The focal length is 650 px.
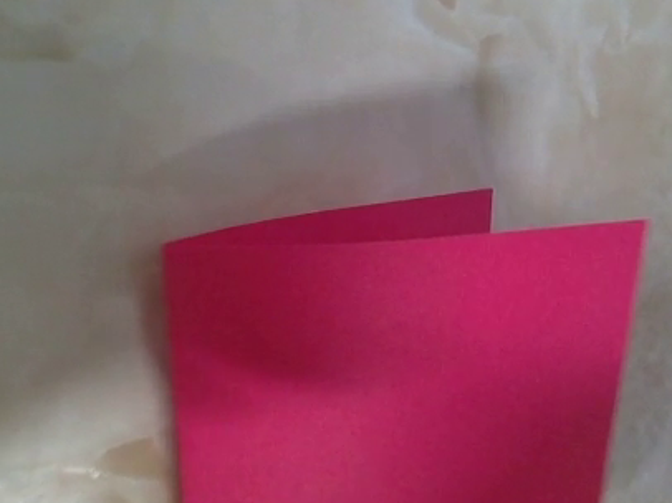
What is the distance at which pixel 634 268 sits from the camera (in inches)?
5.09

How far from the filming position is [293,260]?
0.364 ft

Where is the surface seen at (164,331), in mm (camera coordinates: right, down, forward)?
(-30, 14, 117)

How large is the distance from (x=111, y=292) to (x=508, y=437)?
0.080 metres

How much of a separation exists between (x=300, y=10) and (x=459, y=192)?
0.060 metres

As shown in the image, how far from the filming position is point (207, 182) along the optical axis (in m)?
0.118

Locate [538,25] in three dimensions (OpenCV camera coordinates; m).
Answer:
(0.052, -0.058, 0.171)

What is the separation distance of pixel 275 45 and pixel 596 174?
4.78 inches

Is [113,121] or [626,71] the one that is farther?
[626,71]

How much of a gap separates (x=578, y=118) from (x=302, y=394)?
123 mm

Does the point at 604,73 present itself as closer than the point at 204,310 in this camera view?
No

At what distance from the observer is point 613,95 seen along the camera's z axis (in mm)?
199

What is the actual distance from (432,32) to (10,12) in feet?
0.282

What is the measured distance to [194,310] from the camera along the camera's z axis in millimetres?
113

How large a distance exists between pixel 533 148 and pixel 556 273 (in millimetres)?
66

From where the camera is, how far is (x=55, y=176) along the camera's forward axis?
0.334 ft

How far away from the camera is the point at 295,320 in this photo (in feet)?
0.373

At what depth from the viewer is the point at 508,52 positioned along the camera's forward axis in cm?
16.5

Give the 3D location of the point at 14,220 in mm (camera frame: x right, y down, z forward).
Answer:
(-48, -4, 99)

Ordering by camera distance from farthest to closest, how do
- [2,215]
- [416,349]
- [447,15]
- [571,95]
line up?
[571,95]
[447,15]
[416,349]
[2,215]

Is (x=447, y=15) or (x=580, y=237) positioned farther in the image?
(x=447, y=15)

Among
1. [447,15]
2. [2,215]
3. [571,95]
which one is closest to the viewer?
[2,215]

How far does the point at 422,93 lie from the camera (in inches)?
5.84
